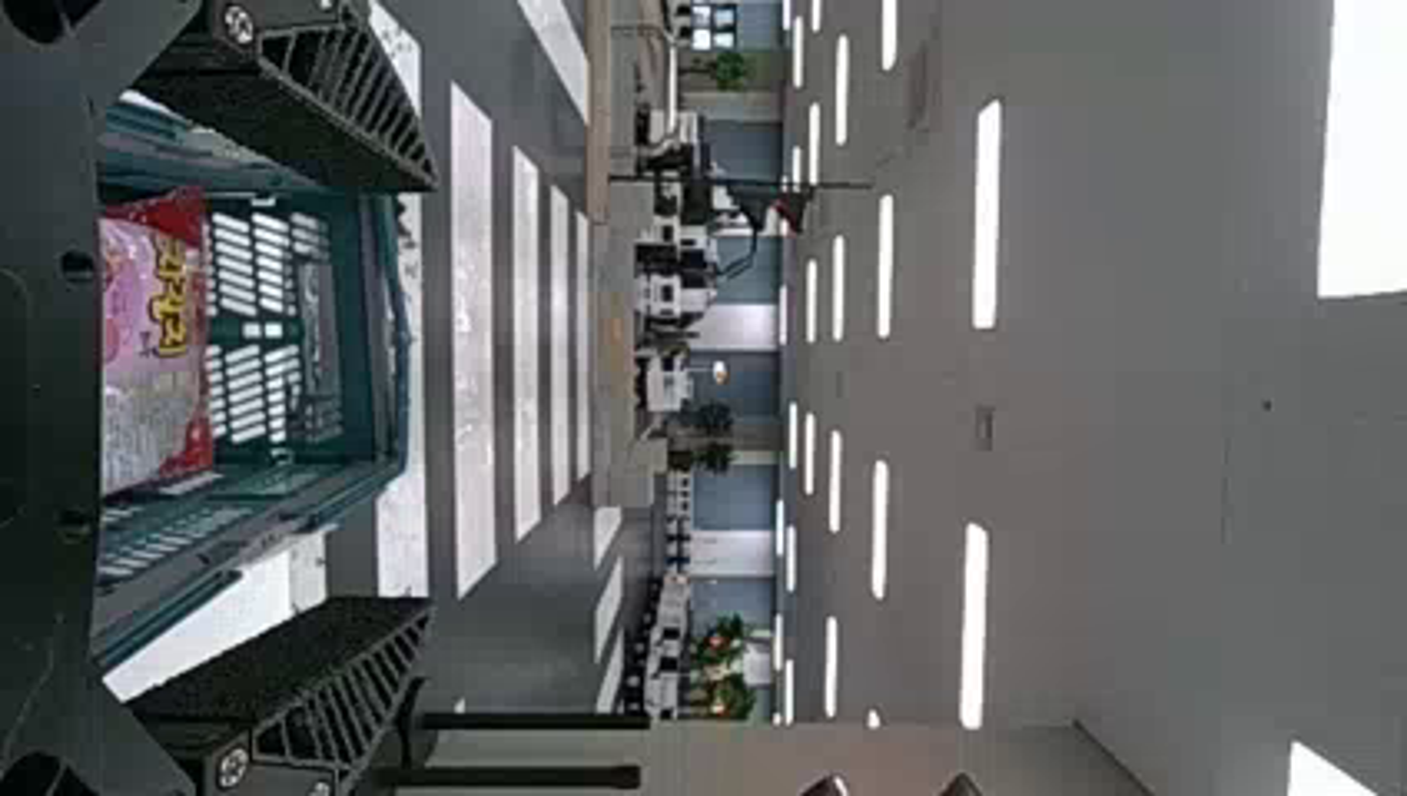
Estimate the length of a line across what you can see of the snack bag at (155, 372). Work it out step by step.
Real span ≈ 16.6 cm
Endpoints: (154, 201), (157, 479)
Span in the image = √((157 - 154)² + (479 - 201)²) = 278 px
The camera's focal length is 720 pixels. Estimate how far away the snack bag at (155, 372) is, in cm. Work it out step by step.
Distance = focal length · real span / span in the image = 720 · 16.6 / 278 = 43.0 cm
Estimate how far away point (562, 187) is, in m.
5.275
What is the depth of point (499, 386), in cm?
376.7
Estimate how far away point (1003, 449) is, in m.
3.884
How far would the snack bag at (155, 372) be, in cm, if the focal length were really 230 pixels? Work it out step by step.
Distance = focal length · real span / span in the image = 230 · 16.6 / 278 = 13.7 cm
